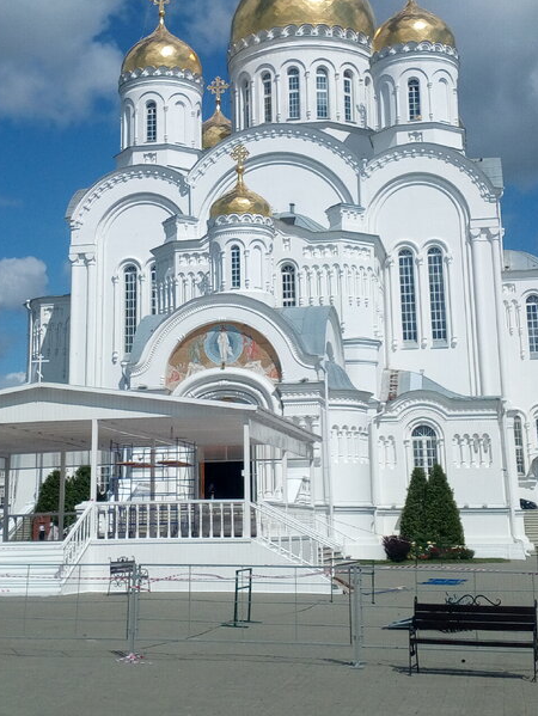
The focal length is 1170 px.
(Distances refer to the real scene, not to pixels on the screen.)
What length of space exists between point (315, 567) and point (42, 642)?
517 cm

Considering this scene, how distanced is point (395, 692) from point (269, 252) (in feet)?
81.4

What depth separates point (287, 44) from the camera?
41.9m

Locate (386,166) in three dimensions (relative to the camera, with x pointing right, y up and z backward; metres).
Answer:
(3.89, 6.31, -38.26)

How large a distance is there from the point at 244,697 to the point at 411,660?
2.49 meters

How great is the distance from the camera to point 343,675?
1153 centimetres

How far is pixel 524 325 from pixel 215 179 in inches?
452

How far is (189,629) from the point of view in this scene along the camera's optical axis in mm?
15127

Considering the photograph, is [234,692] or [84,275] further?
[84,275]

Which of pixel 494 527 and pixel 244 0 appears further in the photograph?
pixel 244 0

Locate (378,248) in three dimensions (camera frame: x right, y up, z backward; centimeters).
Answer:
(344, 347, -3680)

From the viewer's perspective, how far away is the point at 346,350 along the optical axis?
34.9 m

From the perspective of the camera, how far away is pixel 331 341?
3361 cm

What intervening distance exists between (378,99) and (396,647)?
102ft

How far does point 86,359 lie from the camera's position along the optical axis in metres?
39.1

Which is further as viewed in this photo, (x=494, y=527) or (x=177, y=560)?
(x=494, y=527)

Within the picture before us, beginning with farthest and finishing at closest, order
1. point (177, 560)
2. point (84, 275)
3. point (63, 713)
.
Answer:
point (84, 275), point (177, 560), point (63, 713)

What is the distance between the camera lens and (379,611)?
18.0 meters

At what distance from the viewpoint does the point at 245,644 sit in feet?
45.1

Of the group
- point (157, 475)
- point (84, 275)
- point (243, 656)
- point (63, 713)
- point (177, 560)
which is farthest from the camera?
point (84, 275)

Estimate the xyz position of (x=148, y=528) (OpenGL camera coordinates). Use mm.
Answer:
(-2334, -3272, -23141)

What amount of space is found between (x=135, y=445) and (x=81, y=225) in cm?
1352

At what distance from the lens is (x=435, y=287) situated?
3775cm
